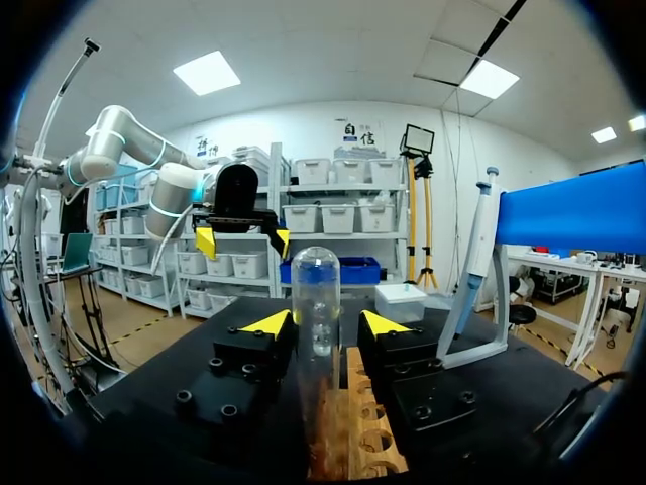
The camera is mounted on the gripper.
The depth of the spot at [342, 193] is 209.3 cm.
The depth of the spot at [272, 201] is 180.4 cm.
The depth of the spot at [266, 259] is 203.7 cm.
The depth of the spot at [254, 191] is 31.8 cm.
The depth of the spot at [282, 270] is 177.8 cm.
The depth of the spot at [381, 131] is 228.0 cm.
